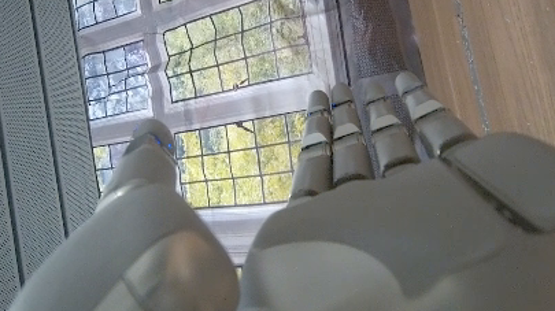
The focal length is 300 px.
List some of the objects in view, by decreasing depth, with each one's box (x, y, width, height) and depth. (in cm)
1. leaded glass window: [84, 41, 65, 78]; 77.4 cm
2. leaded glass window: [175, 112, 129, 96]; 63.6 cm

